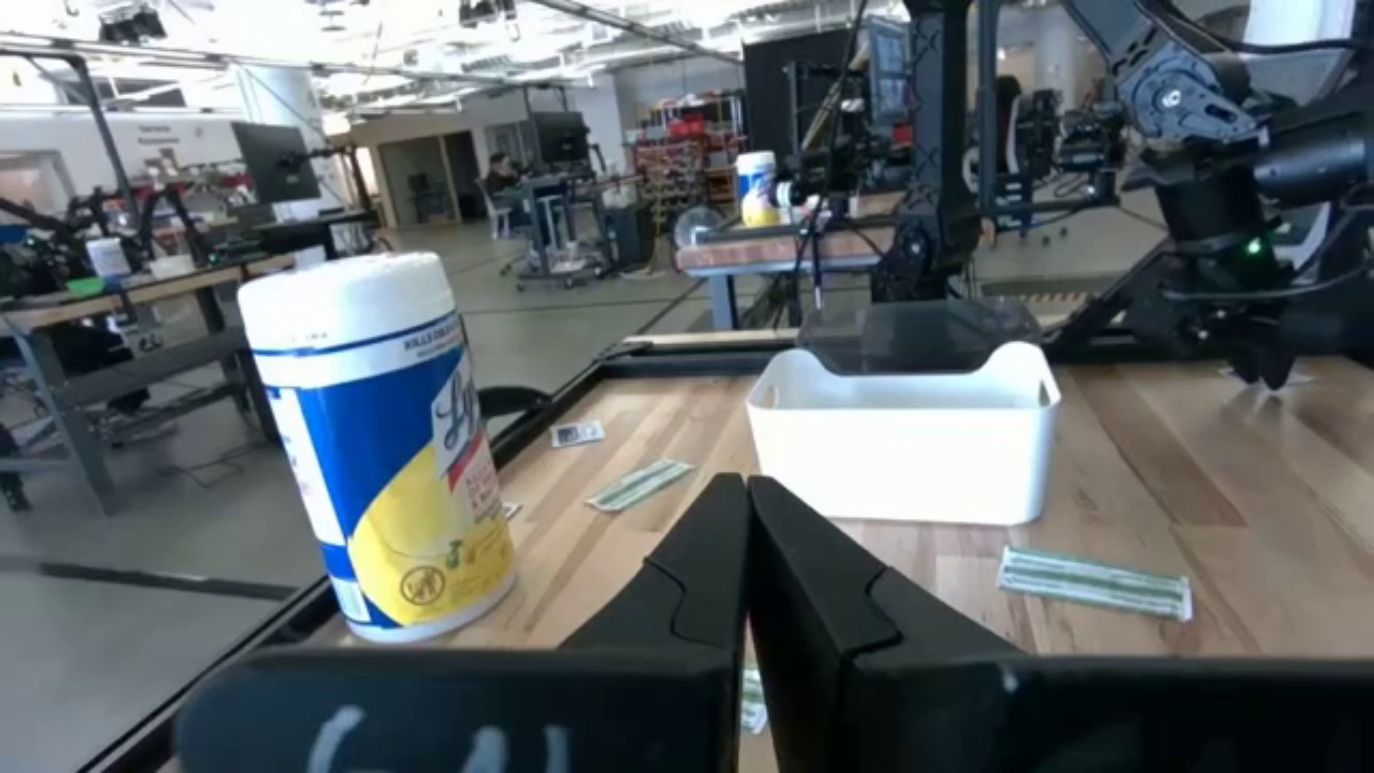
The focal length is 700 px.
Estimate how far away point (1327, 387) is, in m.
0.553
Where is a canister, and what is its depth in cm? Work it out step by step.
Pixel: (387, 439)
Edge pixels: (336, 263), (444, 629)
Apparent size = sqrt((444 - 336)^2 + (629 - 263)^2) = 382 px
Real size: about 20.7 cm
Depth = focal length * real size / apparent size = 700 * 20.7 / 382 = 37.9 cm
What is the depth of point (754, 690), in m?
0.329
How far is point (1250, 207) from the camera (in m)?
0.485
